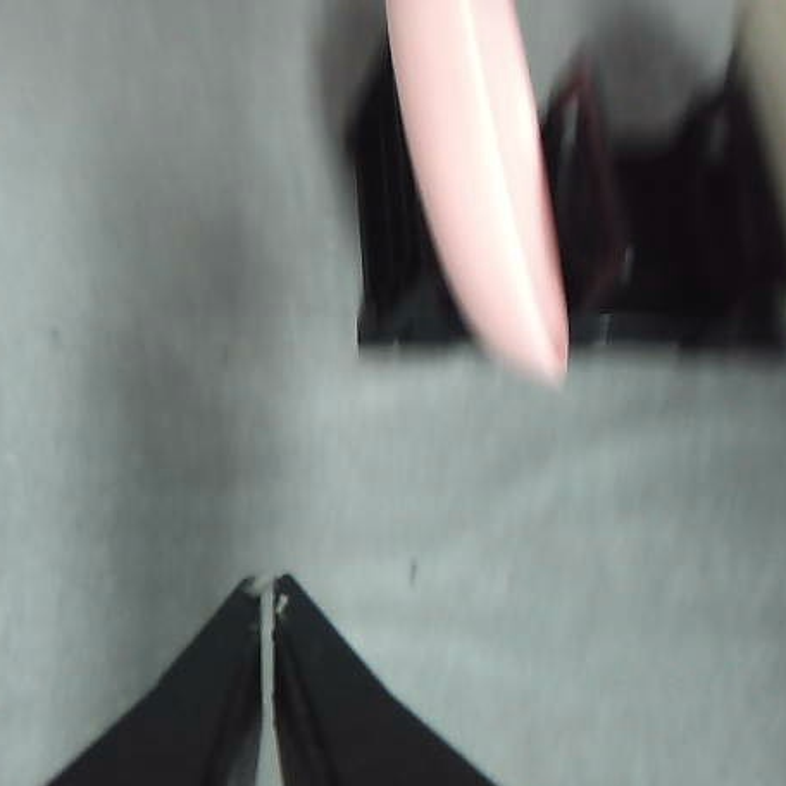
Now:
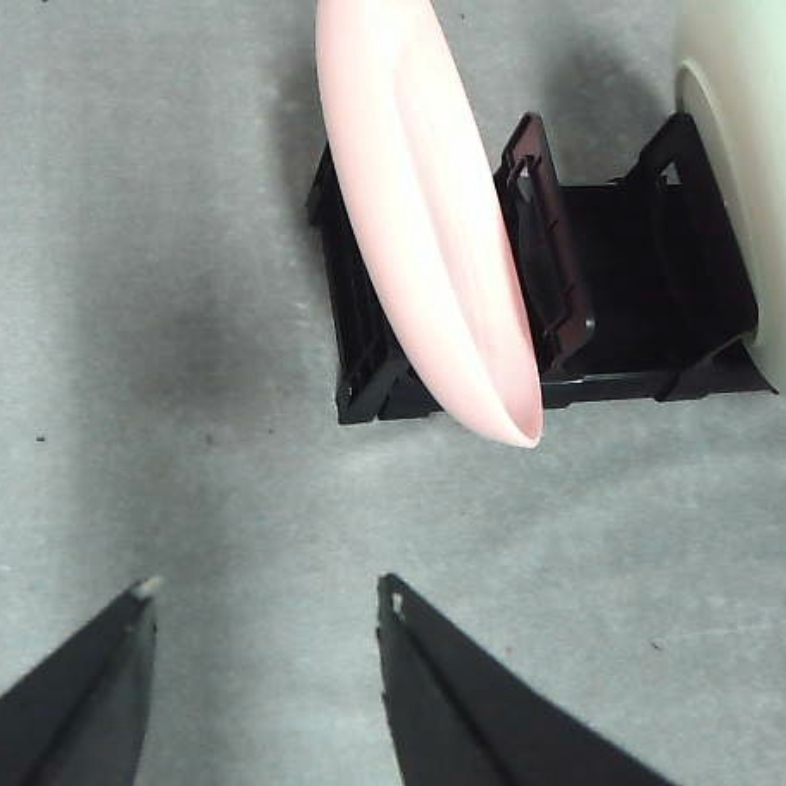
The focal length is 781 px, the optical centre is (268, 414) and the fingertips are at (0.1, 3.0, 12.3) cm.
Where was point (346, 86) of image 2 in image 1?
out of view
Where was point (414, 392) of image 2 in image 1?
[439, 316]
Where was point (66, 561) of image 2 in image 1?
[73, 457]
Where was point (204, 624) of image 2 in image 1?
[208, 531]
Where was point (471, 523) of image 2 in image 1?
[483, 455]
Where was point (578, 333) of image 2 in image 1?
[613, 264]
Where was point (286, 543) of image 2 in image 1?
[296, 460]
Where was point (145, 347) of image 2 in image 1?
[167, 252]
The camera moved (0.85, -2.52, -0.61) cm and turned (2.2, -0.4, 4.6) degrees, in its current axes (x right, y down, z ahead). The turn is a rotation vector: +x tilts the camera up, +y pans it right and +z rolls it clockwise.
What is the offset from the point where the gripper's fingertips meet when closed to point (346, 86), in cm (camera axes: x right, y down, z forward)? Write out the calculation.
In image 1: out of view, so can't triangulate
Estimated depth ≈ 22.8 cm
Right of the camera = (x − centre x) × depth / focal length = (346 − 268) × 22.8 / 781 = 2.3 cm
Down from the camera = (y − centre y) × depth / focal length = (86 − 414) × 22.8 / 781 = -9.6 cm
Offset = (right, down, depth) − fingertips = (2.3, -9.6, 22.8) − (0.1, 3.0, 12.3) = (2.2, -12.6, 10.5) cm
Would closing now pinch that exact spot? no
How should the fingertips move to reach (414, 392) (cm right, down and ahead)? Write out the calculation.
In image 1: (439, 316)
Lens distortion: small
With the camera's turn undone = (439, 316) rotated by (-2.2, 0.4, -4.6) degrees = (437, 333)
Disparity in y = 333 − 392 = -59 px
Pixels from centre = 333 − 414 = -81 px
Depth = (focal length × move down − pixels from centre × move ahead) / disparity = (781 × (-2.52) − (-81) × (-0.61)) / (-59) = (-1968.12 − 49.41) / (-59) = -2017.53 / (-59) = 34.2 cm
Right of the camera = (x − centre x) × depth / focal length = (414 − 268) × 34.2 / 781 = 6.4 cm
Down from the camera = (y − centre y) × depth / focal length = (392 − 414) × 34.2 / 781 = -1.0 cm
Offset = (right, down, depth) − fingertips = (6.4, -1.0, 34.2) − (0.1, 3.0, 12.3) = (6.3, -4.0, 21.9) cm
Would closing now pinch that exact spot? no
